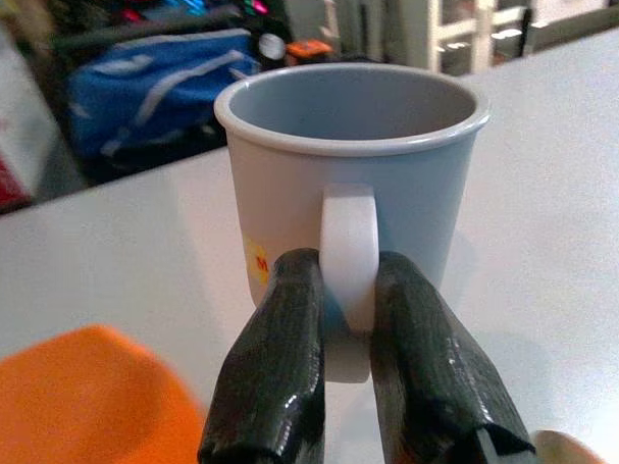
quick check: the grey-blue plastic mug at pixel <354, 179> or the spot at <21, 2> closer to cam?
The grey-blue plastic mug at pixel <354, 179>.
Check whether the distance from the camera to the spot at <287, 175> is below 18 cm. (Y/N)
Y.
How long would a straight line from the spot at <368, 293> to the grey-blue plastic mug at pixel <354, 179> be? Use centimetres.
3.3 cm.
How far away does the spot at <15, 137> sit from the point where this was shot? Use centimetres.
56.3 cm.
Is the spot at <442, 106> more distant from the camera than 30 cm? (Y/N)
N.
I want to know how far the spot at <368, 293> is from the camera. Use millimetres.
84 mm.
